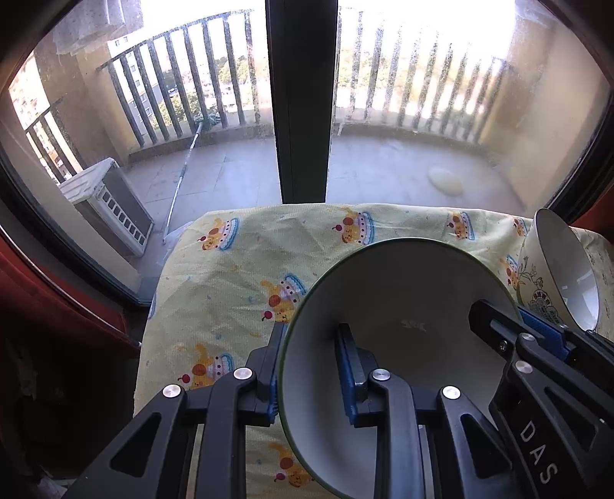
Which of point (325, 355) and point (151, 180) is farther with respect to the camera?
point (151, 180)

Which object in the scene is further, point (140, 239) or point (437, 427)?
point (140, 239)

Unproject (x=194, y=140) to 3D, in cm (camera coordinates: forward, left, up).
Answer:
(147.9, 88.9, 99.2)

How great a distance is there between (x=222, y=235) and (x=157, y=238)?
1.171m

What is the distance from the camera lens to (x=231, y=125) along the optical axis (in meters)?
1.521

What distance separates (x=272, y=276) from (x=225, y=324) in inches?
2.04

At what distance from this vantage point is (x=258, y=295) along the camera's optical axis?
17.4 centimetres

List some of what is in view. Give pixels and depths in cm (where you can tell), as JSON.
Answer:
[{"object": "red sill", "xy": [54, 295]}, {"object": "dark frame post", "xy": [303, 100], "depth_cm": 23.0}, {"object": "yellow cartoon-print cloth", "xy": [238, 276], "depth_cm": 17.9}, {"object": "green-rimmed white bowl", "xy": [399, 319], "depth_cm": 13.1}]

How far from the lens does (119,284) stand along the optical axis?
75.6cm

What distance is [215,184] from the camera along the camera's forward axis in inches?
47.80

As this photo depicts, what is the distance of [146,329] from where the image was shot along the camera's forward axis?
5.62 inches

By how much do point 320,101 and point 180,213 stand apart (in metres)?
1.132

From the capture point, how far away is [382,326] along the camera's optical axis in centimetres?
13.1

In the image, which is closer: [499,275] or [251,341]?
[251,341]

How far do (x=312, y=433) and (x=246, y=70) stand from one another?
1.810 metres

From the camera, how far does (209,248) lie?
188mm

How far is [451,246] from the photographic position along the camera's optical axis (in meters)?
0.113

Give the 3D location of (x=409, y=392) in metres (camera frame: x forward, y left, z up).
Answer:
(0.066, -0.033, -0.041)
